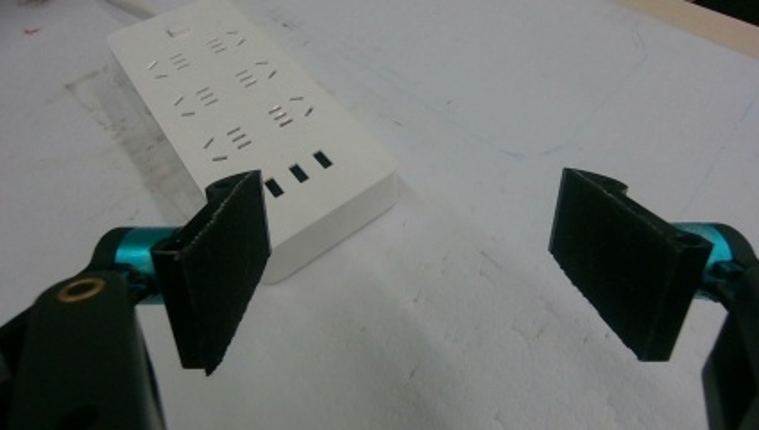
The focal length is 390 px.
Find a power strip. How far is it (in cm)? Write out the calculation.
Position in the image: (246, 115)
Opposite edges: (186, 164), (311, 80)
Apparent size = sqrt((311 - 186)**2 + (164 - 80)**2) = 151 px
Physical size ~ 8.4 cm
Depth = focal length * physical size / apparent size = 390 * 8.4 / 151 = 21.7 cm
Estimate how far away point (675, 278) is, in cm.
7.3
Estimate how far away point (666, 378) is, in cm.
16.2
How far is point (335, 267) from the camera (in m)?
0.193
